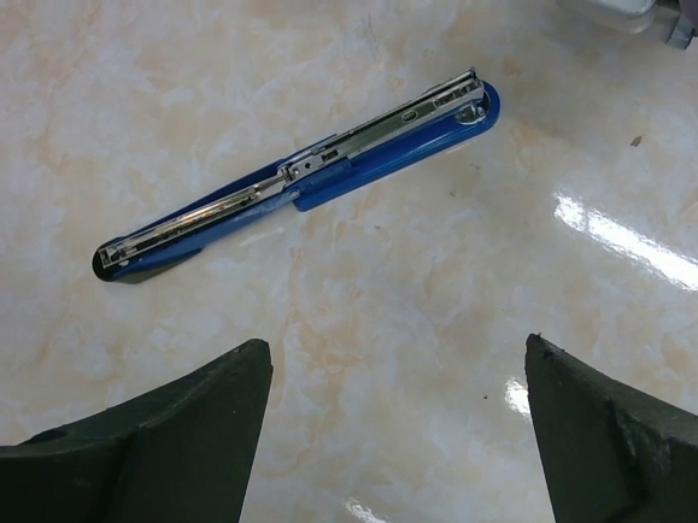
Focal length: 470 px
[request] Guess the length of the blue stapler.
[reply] 28.9 centimeters
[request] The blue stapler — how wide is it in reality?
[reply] 3.6 centimeters
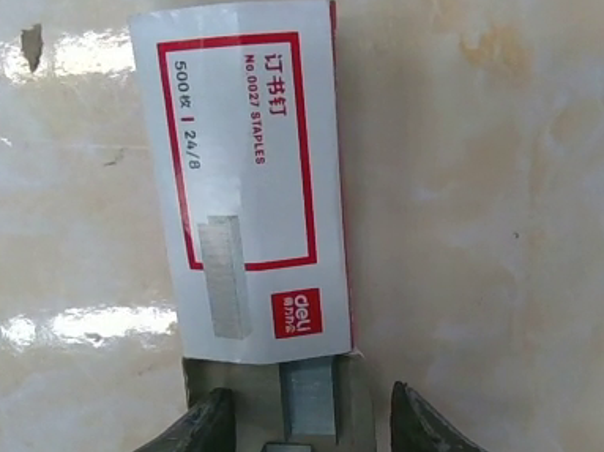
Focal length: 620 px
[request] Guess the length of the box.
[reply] 6.8 centimeters
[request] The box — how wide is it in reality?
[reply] 3.5 centimeters
